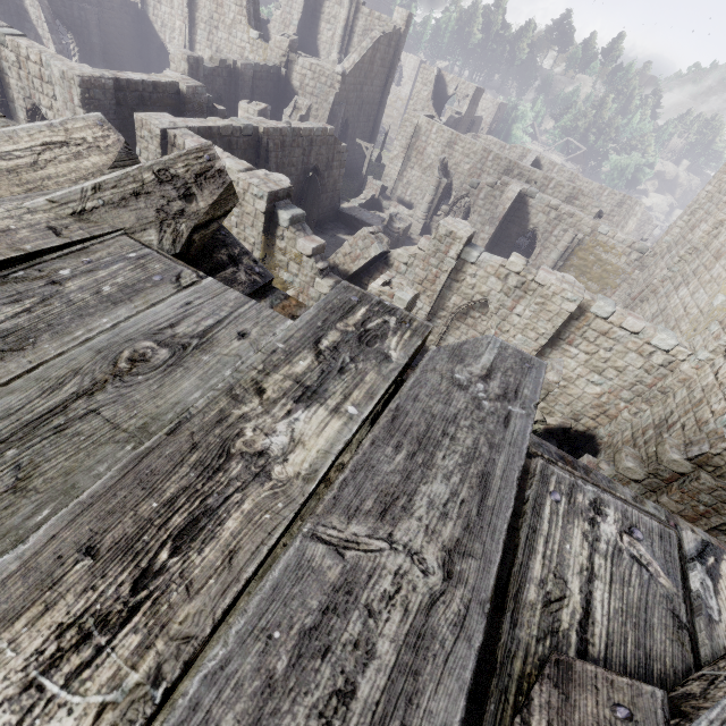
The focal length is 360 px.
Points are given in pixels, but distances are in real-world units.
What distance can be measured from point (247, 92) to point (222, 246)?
101ft

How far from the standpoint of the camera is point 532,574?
1.16 metres

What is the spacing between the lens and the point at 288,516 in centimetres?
111

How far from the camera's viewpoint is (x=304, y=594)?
94 centimetres

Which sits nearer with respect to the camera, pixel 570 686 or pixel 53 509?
pixel 570 686

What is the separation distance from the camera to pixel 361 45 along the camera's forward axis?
2833 cm

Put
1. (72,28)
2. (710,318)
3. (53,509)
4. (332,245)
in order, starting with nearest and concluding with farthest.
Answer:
1. (53,509)
2. (710,318)
3. (332,245)
4. (72,28)

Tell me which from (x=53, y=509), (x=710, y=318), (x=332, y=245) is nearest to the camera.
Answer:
(x=53, y=509)

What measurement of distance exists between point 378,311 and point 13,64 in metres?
21.1

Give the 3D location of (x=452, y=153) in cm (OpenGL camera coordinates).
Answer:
(709, 1666, -2889)

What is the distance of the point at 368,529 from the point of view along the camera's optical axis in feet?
3.59

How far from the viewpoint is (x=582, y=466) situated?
2297mm

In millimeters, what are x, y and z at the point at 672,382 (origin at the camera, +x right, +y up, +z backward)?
(10884, -699, -12781)

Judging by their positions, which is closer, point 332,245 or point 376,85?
point 332,245

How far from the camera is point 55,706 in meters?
0.76

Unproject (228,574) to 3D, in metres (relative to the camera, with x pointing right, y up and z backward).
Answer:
(-0.36, -0.57, -0.98)

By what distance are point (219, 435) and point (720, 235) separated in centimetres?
2338

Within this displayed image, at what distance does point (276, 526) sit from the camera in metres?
1.08

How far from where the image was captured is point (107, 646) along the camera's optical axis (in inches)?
33.0

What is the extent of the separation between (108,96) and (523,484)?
1906 centimetres

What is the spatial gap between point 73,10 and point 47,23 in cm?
486

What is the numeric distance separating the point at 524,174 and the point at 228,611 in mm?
32545

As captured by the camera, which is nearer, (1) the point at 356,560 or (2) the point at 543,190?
(1) the point at 356,560
